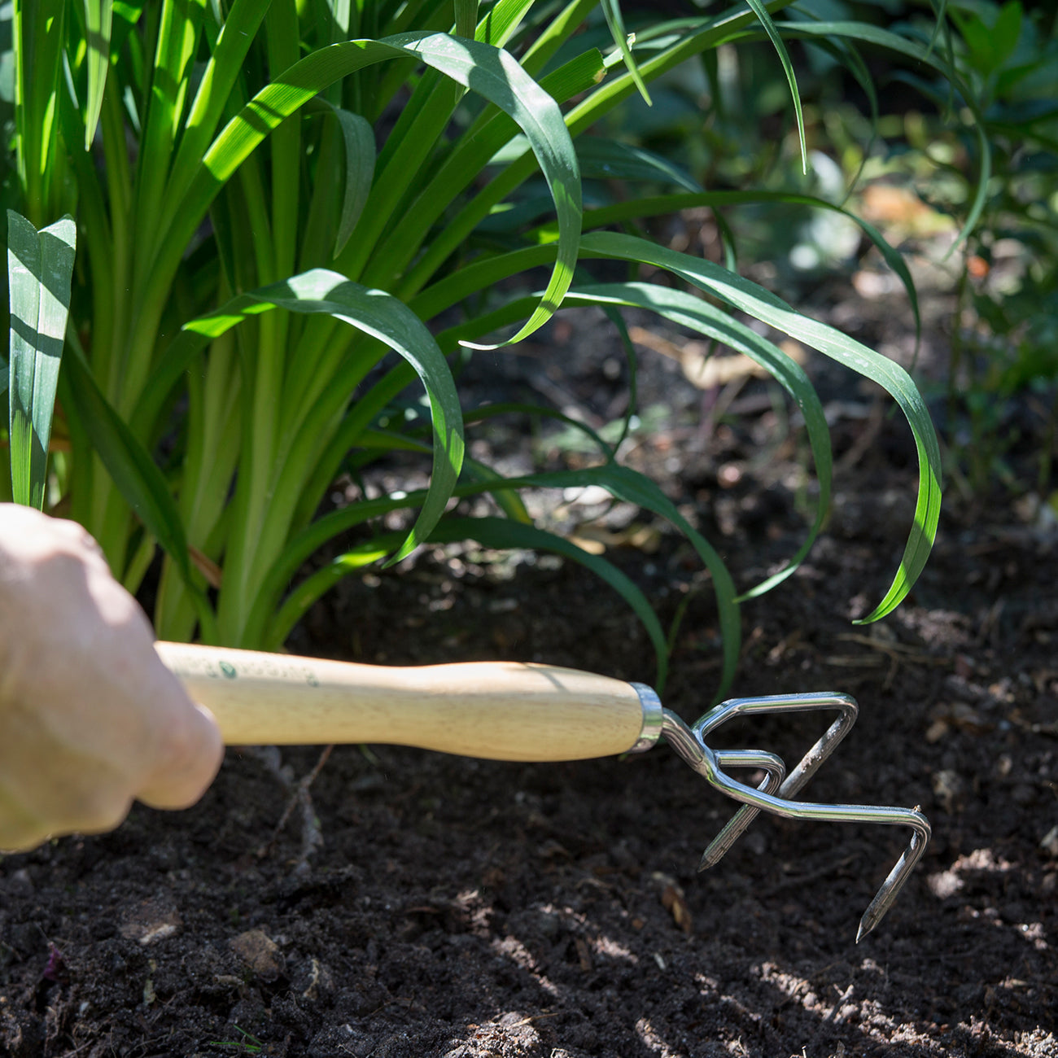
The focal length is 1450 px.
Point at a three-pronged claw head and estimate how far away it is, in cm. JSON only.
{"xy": [790, 783], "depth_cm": 56.1}
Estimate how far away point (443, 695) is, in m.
0.451
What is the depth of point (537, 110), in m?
0.464
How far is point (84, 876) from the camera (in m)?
0.601
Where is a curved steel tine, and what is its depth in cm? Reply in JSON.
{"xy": [810, 810], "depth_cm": 51.7}
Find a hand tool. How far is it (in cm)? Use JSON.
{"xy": [526, 727], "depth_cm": 45.9}
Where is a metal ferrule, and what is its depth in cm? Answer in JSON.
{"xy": [649, 718], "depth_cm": 47.7}
